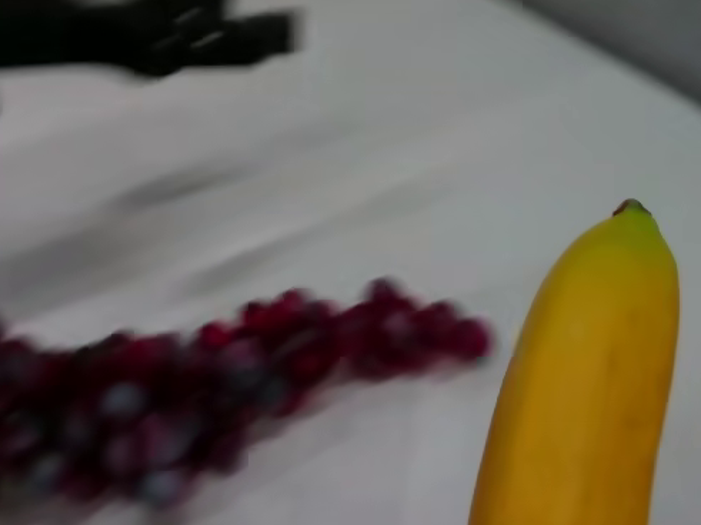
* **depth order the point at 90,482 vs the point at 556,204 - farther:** The point at 556,204
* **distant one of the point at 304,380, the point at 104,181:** The point at 104,181
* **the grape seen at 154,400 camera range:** 317 mm
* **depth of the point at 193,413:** 320 mm
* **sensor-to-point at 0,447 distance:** 291 mm
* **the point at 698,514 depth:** 362 mm
